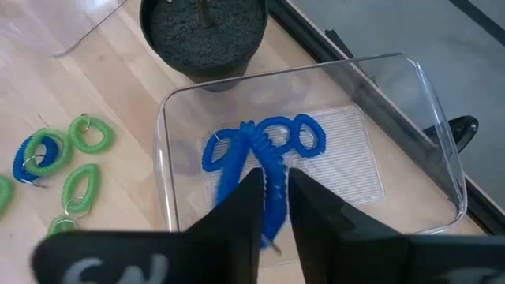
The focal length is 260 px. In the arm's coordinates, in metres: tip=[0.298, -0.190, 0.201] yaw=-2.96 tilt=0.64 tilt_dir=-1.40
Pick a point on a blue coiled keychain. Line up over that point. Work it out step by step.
Blue coiled keychain: pixel (24, 177)
Going straight down, the gripper lands at: (260, 206)
Offset right in the image: about -0.283 m
Offset up in the image: about 0.032 m
Image right, in the arm's axes = (cos(yaw), sin(yaw)) = (cos(-2.96), sin(-2.96)) = (-0.984, -0.181)
Image up, in the arm's axes = (-sin(yaw), cos(yaw)) = (0.181, -0.984)
Move = offset right * image right + offset up * image up = -0.283 * (-0.984, -0.181) + 0.032 * (0.181, -0.984) = (0.284, 0.020) m
New position = tip + move = (0.298, -0.190) + (0.284, 0.020) = (0.582, -0.170) m
Length of the move = sqrt(0.284^2 + 0.020^2) = 0.285 m
Lined up to begin with (within 0.02 m)? 0.285 >= 0.02, so no
